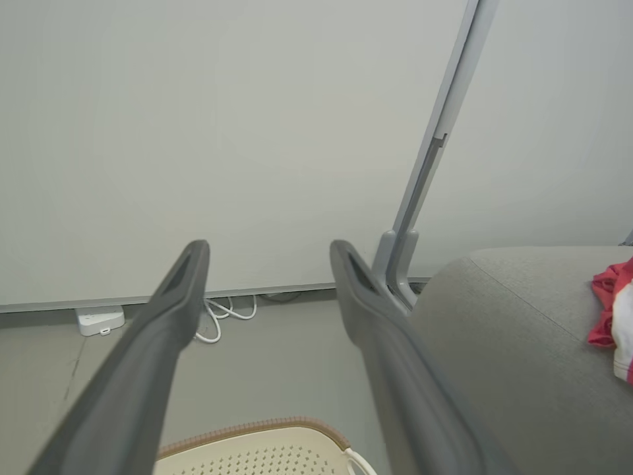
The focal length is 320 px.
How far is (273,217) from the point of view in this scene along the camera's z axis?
28.49 inches

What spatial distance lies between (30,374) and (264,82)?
2.317 feet

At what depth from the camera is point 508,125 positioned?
84.6 cm

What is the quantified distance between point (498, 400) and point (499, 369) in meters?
0.045

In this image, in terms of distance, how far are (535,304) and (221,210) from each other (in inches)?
22.12

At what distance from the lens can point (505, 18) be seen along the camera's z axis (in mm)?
695

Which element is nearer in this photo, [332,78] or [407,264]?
[332,78]

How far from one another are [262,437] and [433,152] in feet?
2.313

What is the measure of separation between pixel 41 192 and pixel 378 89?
671 millimetres

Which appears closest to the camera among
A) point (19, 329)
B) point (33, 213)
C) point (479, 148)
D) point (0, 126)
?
point (0, 126)

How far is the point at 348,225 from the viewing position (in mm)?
820

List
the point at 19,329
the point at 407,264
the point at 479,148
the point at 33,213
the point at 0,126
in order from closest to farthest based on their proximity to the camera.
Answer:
the point at 0,126 < the point at 33,213 < the point at 19,329 < the point at 479,148 < the point at 407,264

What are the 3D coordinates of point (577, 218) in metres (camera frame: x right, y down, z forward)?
(0.877, -0.064, 1.162)

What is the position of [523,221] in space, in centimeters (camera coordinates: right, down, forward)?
(64.0, -5.1, 106.8)

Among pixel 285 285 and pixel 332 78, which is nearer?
pixel 332 78

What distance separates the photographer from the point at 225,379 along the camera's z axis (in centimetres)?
65.4

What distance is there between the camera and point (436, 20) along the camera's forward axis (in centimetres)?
64.5

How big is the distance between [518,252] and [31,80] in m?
0.877

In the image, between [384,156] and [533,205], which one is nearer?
[384,156]

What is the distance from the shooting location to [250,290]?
80.2 cm

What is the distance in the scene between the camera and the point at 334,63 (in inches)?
23.96

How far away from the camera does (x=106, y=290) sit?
2.129ft

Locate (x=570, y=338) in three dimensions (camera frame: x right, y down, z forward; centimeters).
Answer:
(32.7, 13.0, 44.6)
